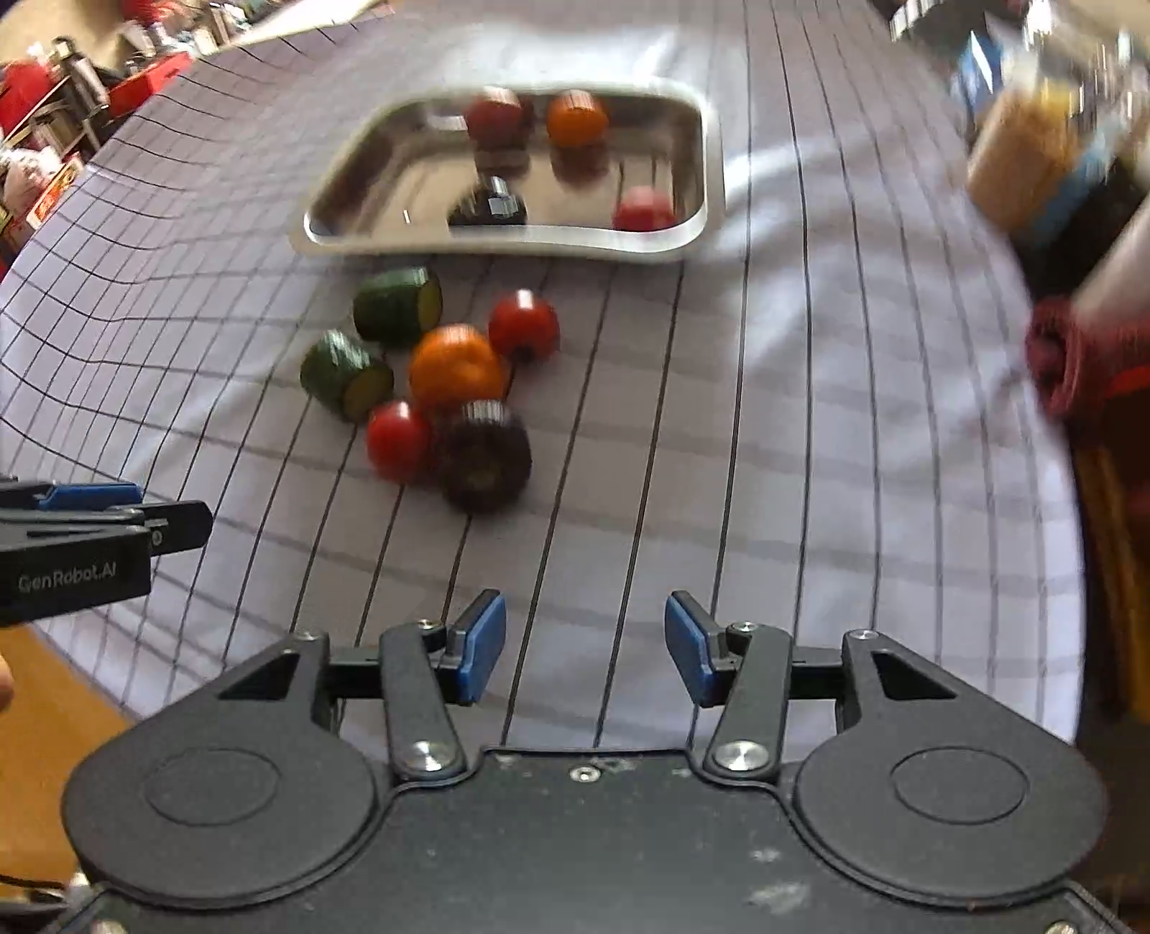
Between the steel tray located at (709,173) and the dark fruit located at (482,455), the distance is 8.1 in.
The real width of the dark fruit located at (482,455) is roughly 1.6 in.
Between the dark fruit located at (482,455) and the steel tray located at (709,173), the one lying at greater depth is the steel tray.
